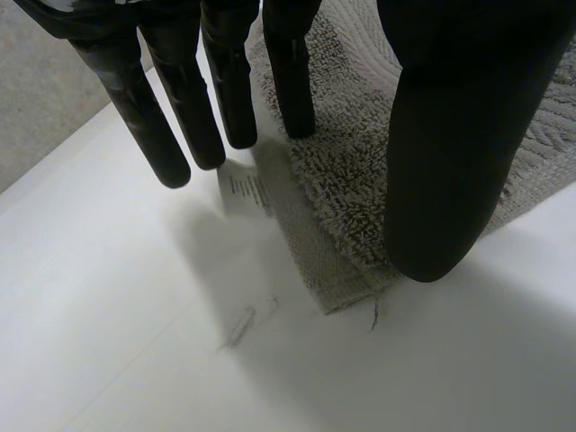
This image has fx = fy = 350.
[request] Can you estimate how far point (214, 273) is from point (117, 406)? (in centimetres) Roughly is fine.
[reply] 6 centimetres
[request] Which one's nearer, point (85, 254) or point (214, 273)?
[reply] point (214, 273)
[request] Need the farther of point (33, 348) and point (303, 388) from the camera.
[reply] point (33, 348)
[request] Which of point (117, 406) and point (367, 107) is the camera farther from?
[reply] point (367, 107)
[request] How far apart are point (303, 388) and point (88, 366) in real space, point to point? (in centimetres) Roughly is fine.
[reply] 11 centimetres
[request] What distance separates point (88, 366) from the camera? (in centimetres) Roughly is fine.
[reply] 15 centimetres
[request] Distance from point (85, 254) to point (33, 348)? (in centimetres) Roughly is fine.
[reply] 6 centimetres
